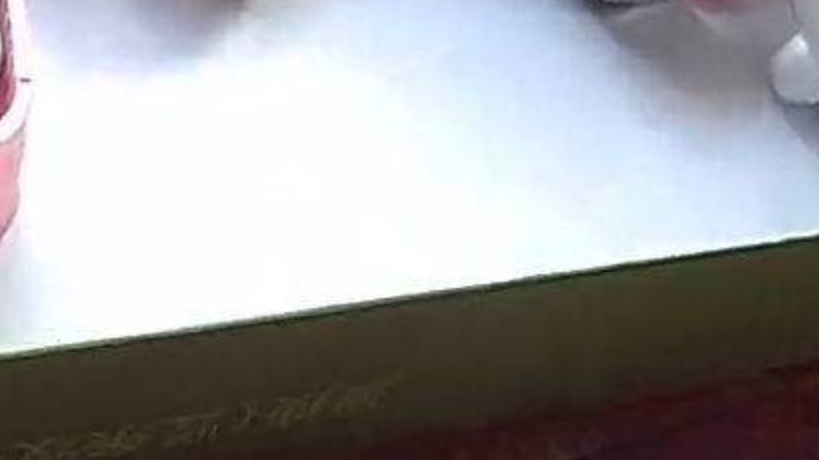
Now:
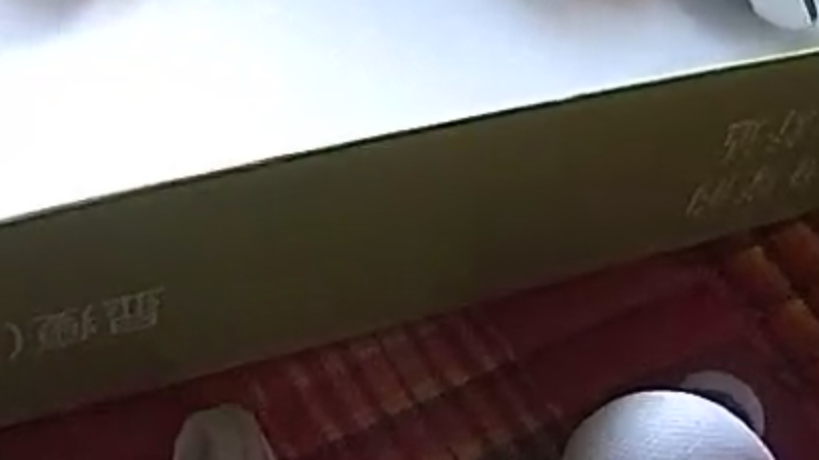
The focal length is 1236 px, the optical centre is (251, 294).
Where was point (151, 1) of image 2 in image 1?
[292, 39]
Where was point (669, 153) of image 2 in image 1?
[793, 284]
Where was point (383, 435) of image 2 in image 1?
out of view
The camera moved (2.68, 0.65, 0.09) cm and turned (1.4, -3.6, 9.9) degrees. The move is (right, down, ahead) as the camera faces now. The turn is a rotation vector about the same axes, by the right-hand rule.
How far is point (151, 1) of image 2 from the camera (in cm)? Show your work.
In image 1: (292, 39)
Lens distortion: small
Corrected for the turn = (292, 39) rotated by (-1.4, 3.6, -9.9) degrees = (327, 60)
Disparity in x = 327 − 151 = 176 px
Pixels from centre = 327 − 251 = 76 px
Depth = (focal length × move right − pixels from centre × move ahead) / disparity = (1236 × 2.68 − 76 × 0.09) / 176 = (3312.48 − 6.84) / 176 = 3305.64 / 176 = 18.8 cm
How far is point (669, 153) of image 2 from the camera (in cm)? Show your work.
In image 1: (793, 284)
Lens distortion: too large to triangulate
Depth ≈ 14.2 cm
